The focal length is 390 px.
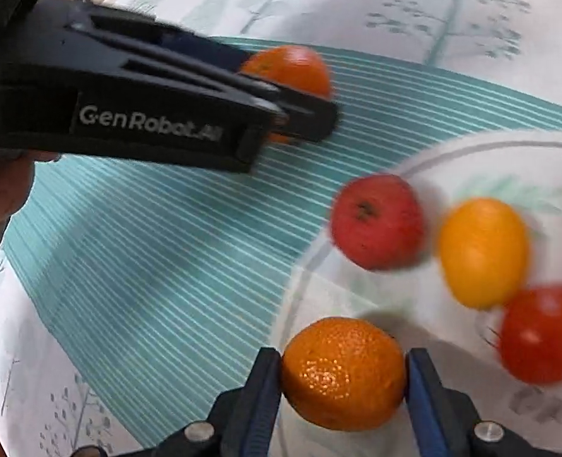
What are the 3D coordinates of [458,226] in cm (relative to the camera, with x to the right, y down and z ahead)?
(5.4, -0.1, 10.9)

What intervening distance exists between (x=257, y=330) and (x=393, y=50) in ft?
0.483

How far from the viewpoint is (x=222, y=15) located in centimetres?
25.0

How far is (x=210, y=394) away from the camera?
15.6 cm

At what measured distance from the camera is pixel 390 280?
0.449ft

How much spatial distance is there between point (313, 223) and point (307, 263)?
0.017 meters

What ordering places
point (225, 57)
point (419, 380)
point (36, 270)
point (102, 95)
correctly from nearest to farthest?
point (102, 95) < point (419, 380) < point (225, 57) < point (36, 270)

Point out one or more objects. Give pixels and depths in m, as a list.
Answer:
- yellow-orange fruit (482, 251): 0.101 m
- red apple (378, 222): 0.119 m
- smaller orange (344, 372): 0.102 m
- red tomato (552, 335): 0.084 m

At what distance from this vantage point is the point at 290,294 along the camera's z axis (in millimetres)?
154

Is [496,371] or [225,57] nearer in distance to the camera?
[496,371]

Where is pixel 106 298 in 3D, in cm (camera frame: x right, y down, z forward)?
(-10.2, 3.8, 20.5)

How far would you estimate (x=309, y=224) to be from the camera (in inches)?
6.30

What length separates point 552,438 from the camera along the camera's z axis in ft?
0.300

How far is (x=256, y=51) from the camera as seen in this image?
0.216m

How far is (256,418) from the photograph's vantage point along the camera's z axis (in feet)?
0.275

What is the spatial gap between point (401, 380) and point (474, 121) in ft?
0.357

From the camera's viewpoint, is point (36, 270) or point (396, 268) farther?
point (36, 270)
